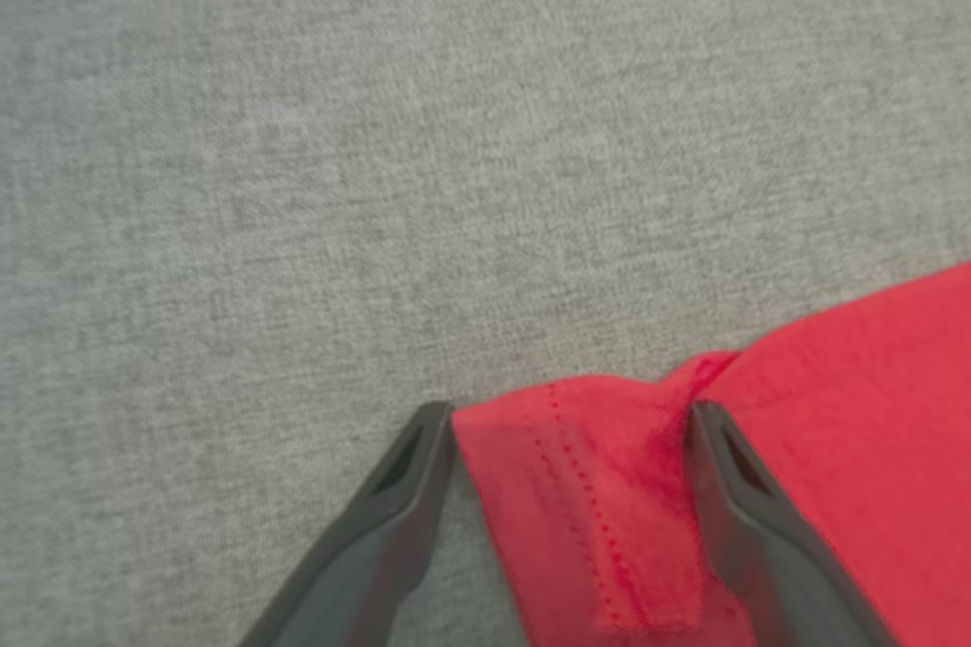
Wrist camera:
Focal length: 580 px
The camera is 9.2 centimetres above the tabletop.
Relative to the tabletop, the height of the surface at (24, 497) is 0.0 centimetres.
